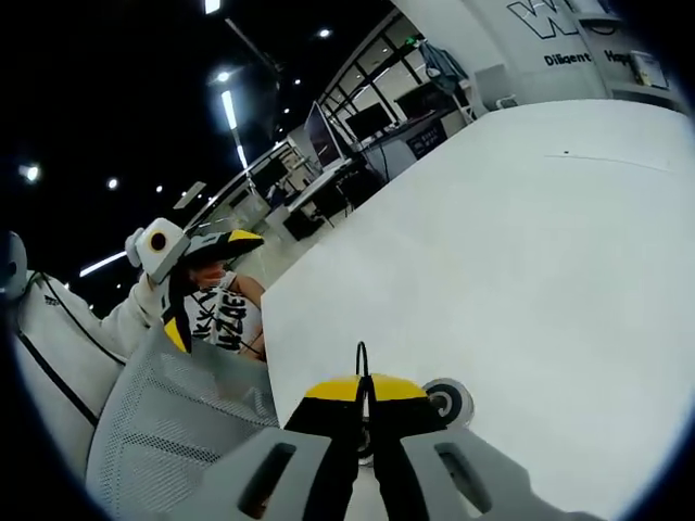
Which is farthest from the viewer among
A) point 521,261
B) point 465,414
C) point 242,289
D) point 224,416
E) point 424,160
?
point 242,289

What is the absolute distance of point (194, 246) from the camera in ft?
0.818

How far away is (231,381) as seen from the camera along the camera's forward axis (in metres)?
0.260

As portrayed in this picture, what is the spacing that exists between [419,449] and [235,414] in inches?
11.71

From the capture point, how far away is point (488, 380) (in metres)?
0.130

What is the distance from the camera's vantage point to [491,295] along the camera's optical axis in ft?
0.597

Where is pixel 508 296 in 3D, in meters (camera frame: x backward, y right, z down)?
(-0.168, 0.130, 0.026)

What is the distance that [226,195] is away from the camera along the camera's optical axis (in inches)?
181.96

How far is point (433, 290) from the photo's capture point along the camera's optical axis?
0.233 meters

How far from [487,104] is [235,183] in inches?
204.73

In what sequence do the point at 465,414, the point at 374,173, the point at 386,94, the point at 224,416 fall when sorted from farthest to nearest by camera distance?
the point at 386,94 > the point at 374,173 > the point at 224,416 > the point at 465,414

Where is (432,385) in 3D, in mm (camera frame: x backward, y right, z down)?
(-137, 51, 82)

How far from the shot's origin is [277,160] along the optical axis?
130.01 inches

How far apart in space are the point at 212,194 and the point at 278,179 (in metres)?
2.629

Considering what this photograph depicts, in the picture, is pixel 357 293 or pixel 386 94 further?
pixel 386 94

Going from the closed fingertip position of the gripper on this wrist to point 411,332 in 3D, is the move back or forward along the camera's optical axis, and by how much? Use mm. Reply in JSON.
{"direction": "forward", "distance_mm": 84}

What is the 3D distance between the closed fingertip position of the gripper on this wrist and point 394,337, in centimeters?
9.8

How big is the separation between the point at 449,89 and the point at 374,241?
7.510 ft

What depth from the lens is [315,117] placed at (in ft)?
2.256

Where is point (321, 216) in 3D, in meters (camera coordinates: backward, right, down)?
(-3.989, -0.645, -0.893)

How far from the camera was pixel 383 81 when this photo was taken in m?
3.019

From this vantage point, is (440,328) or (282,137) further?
(282,137)

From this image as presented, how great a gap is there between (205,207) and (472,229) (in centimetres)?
590.0

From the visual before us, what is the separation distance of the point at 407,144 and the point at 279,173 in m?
2.337

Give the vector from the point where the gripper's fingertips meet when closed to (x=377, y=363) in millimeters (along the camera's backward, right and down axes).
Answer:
(-80, 14, 30)

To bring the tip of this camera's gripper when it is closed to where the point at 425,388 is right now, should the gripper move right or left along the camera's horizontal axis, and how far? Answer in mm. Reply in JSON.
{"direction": "right", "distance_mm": 42}

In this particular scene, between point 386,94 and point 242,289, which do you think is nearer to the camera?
point 242,289
